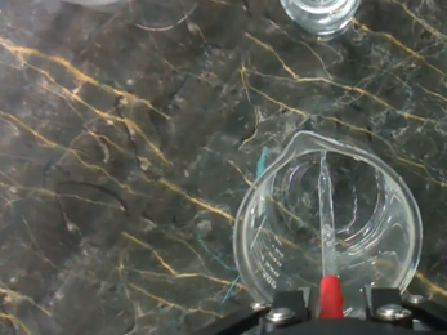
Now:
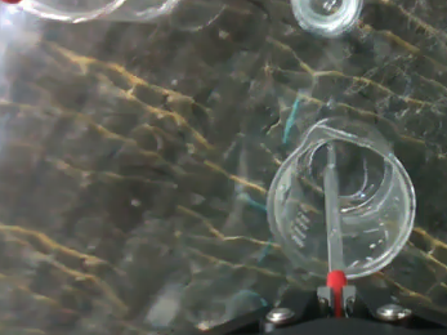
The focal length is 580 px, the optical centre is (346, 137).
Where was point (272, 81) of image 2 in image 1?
[248, 86]
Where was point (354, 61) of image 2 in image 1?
[347, 67]
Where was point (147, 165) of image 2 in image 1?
[89, 181]
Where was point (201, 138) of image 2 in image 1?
[157, 151]
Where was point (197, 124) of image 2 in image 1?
[154, 134]
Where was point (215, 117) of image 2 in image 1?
[177, 127]
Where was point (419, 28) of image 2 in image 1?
[424, 33]
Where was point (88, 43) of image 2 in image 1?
[29, 30]
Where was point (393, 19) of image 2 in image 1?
[395, 21]
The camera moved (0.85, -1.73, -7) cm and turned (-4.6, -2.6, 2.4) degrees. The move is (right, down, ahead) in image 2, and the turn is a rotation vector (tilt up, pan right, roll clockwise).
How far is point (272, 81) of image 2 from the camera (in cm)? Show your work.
Match in image 1: (248, 86)
Lens distortion: small
Without the rotation = (248, 86) rotated by (4.6, 2.6, -2.4) degrees = (271, 43)
Shift in y = 43 − 81 = -38 px
Pixels from centre = 43 − 137 = -94 px
Depth = (focal length × move down − pixels from centre × move ahead) / shift = (580 × (-1.73) − (-94) × (-7)) / (-38) = (-1003.4 − 658) / (-38) = -1661.4 / (-38) = 43.7 cm
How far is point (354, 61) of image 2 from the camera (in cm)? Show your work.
Match in image 1: (347, 67)
Lens distortion: small
Without the rotation = (347, 67) rotated by (4.6, 2.6, -2.4) degrees = (370, 19)
Shift in y = 19 − 61 = -42 px
Pixels from centre = 19 − 137 = -118 px
Depth = (focal length × move down − pixels from centre × move ahead) / shift = (580 × (-1.73) − (-118) × (-7)) / (-42) = (-1003.4 − 826) / (-42) = -1829.4 / (-42) = 43.6 cm
